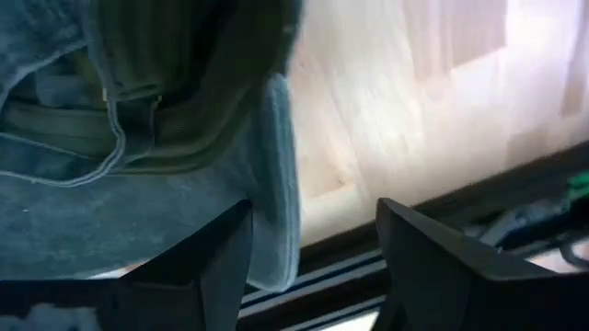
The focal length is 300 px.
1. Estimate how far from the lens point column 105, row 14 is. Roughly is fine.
10 cm from the camera.
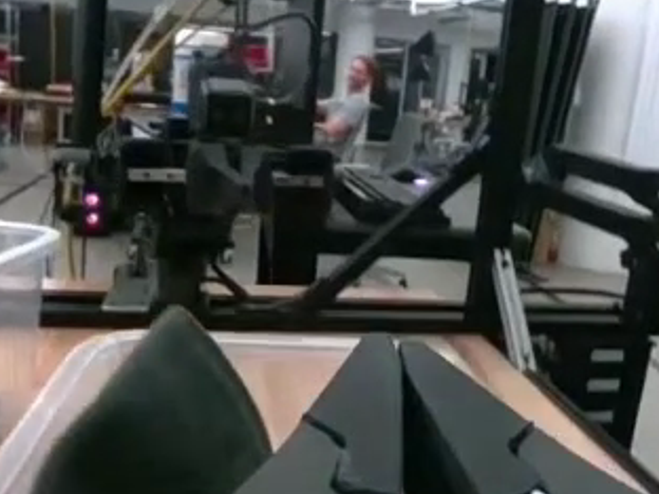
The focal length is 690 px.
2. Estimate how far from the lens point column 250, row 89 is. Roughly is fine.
63 cm from the camera.
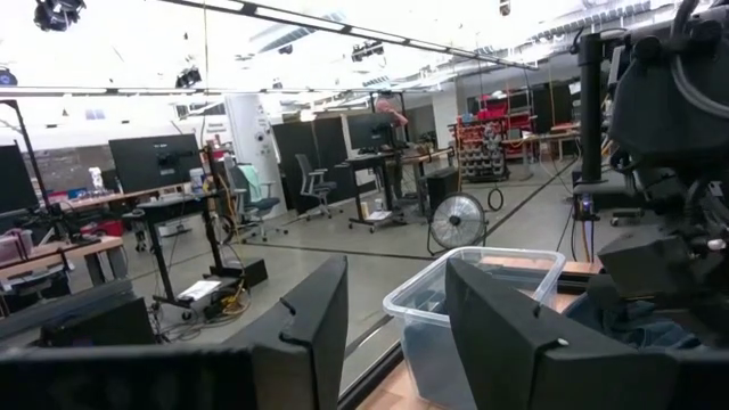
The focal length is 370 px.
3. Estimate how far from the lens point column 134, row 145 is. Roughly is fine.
296 cm from the camera.
